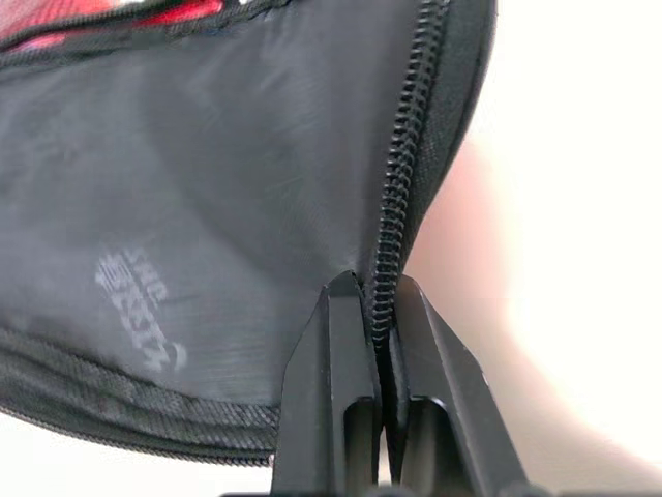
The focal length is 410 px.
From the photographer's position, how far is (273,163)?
0.122 meters

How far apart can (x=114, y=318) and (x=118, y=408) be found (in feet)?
0.091

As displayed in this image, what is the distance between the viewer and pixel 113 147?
0.476 ft

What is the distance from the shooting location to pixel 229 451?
95 mm

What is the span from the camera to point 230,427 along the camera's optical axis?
3.88 inches

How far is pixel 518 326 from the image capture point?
0.112m

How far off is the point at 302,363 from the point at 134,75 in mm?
138

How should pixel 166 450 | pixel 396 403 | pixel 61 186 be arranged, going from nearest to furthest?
pixel 396 403
pixel 166 450
pixel 61 186

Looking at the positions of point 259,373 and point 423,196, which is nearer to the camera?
point 423,196

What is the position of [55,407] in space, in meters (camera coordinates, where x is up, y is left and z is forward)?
(-0.047, 0.080, 0.119)

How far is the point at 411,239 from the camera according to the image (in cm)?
7.5

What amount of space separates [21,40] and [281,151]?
134 millimetres

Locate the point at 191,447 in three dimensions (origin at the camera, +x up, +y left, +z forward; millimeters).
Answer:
(-48, 32, 98)

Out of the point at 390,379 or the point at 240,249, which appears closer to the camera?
the point at 390,379

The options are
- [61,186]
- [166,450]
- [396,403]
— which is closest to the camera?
[396,403]

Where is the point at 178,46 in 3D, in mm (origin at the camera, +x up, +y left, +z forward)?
(75, 55, 151)

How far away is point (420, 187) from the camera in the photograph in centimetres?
7.3

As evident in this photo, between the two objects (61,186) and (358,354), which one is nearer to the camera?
(358,354)

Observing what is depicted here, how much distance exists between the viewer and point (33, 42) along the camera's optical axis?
6.58 inches

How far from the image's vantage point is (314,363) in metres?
0.066

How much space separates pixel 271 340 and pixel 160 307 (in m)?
0.038

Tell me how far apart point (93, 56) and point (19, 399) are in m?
0.131

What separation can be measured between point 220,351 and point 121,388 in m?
0.032
